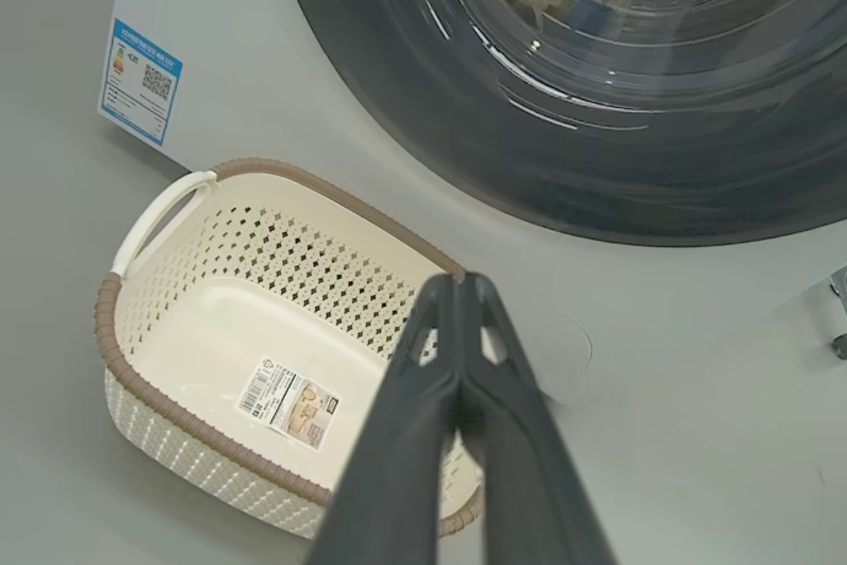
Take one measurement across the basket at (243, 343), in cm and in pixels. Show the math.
Real size ≈ 23.6 cm
Edges: (172, 471), (332, 187)
Apparent size = sqrt((332 - 172)^2 + (471 - 187)^2) = 326 px
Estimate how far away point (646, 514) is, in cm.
65.1
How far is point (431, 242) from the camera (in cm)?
54.9
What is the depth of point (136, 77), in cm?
53.0
